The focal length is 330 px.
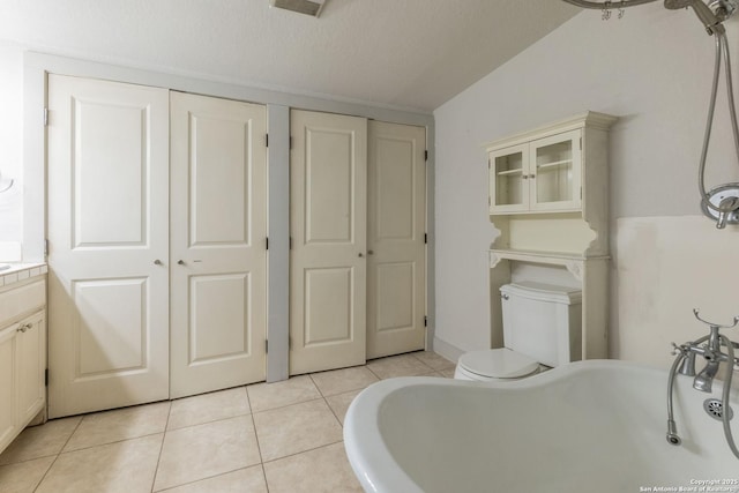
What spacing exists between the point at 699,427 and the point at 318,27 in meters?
2.36

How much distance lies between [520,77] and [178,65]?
2176 millimetres

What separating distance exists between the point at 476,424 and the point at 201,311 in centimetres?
192

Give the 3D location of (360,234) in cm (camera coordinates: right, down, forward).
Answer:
(-7, -9, 273)

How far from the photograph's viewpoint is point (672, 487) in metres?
1.17

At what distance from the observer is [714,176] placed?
1.28 meters

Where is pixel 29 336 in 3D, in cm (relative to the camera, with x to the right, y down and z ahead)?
(-180, 48, 177)

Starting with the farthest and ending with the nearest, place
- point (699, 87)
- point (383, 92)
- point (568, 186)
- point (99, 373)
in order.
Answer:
point (383, 92)
point (99, 373)
point (568, 186)
point (699, 87)

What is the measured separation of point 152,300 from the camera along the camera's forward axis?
85.9 inches

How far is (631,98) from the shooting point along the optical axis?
5.03 ft

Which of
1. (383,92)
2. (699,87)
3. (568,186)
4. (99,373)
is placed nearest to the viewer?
(699,87)

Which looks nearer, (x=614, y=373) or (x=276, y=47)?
(x=614, y=373)

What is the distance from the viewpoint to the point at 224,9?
1647mm

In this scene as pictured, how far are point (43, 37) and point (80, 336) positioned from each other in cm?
171

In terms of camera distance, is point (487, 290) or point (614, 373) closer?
point (614, 373)

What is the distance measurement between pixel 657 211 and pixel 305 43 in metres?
1.97

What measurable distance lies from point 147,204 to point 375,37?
175cm

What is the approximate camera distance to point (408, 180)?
115 inches

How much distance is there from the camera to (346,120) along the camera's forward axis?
2658 mm

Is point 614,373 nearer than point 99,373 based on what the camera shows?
Yes

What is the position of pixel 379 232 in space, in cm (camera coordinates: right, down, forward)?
(8, -12, 285)

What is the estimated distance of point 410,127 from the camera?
292cm

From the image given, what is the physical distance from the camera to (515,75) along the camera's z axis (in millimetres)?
2131
